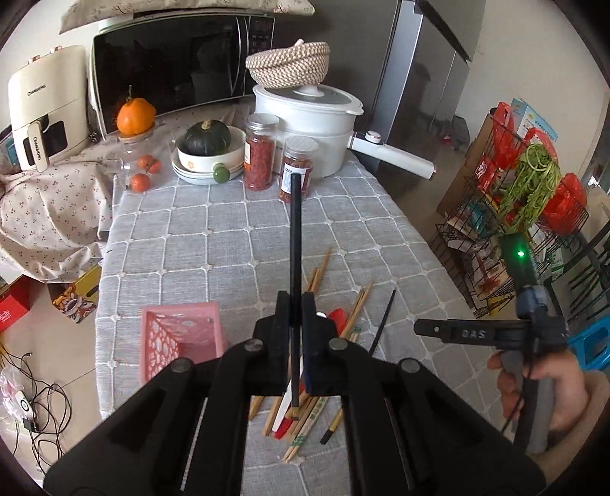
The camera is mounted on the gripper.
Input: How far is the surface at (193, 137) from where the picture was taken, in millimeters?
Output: Roughly 398 mm.
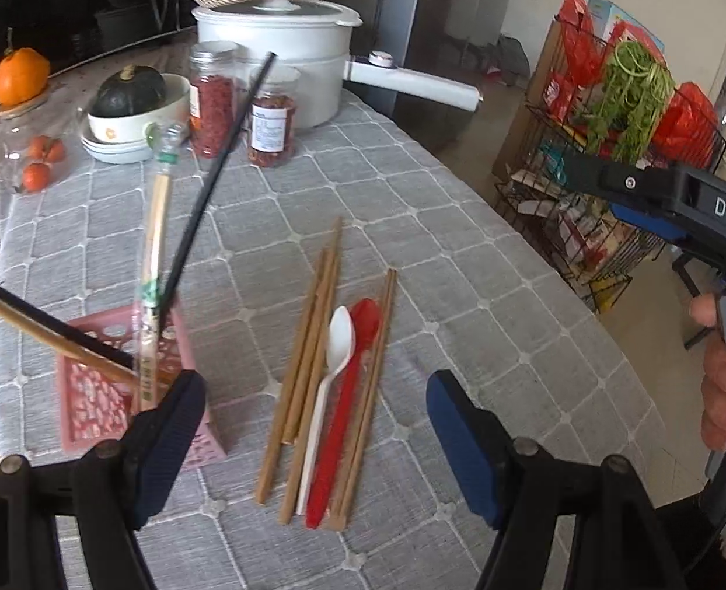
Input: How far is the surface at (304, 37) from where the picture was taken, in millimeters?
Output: Roughly 344 mm.
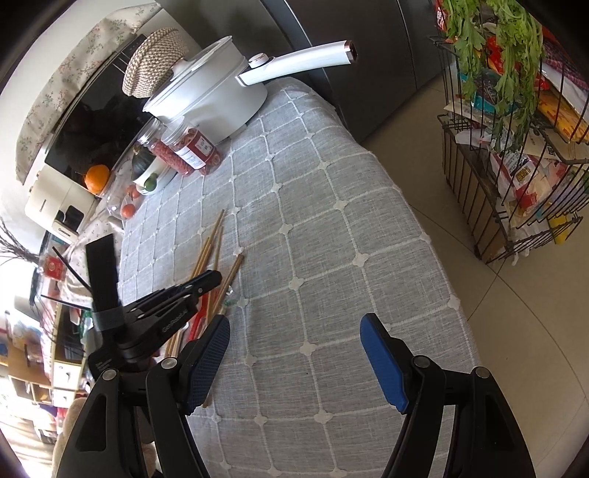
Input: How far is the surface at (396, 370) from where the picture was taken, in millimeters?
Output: Roughly 69 mm.
